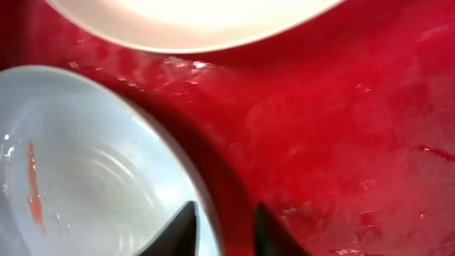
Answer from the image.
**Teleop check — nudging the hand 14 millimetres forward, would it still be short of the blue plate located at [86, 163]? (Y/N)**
Y

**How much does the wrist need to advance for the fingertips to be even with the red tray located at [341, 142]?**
0.3 inches

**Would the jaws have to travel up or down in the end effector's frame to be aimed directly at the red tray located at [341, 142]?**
up

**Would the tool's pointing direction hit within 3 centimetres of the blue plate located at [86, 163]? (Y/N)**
N

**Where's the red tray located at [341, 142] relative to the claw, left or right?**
right

